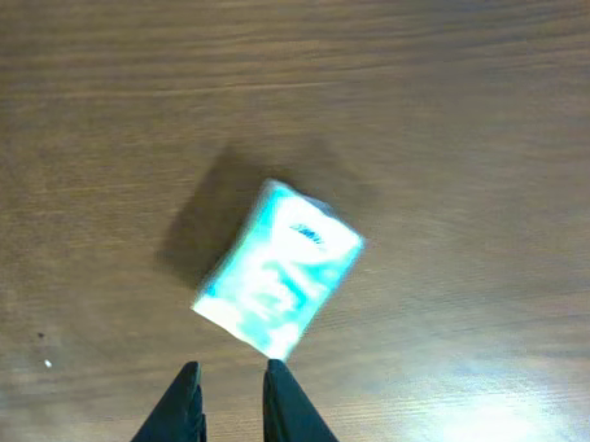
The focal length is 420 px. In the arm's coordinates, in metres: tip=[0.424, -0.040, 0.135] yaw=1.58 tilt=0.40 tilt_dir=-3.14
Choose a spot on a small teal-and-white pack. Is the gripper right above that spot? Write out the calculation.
Small teal-and-white pack: pixel (275, 279)
Where the gripper would land: (234, 292)
Gap right in the picture: about 0.020 m
Gap up in the picture: about 0.006 m
Picture right, in the arm's axes = (cos(yaw), sin(yaw)) = (cos(1.58), sin(1.58)) = (-0.009, 1.000)
Picture up, in the arm's axes = (-sin(yaw), cos(yaw)) = (-1.000, -0.009)
Move = gap right * picture right + gap up * picture up = 0.020 * (-0.009, 1.000) + 0.006 * (-1.000, -0.009) = (-0.006, 0.020) m
Goal = tip + move = (0.424, -0.040) + (-0.006, 0.020) = (0.418, -0.020) m
Distance to move = sqrt((-0.006)^2 + 0.020^2) = 0.021 m
Lined up (within 0.02 m)? 0.021 >= 0.02, so no
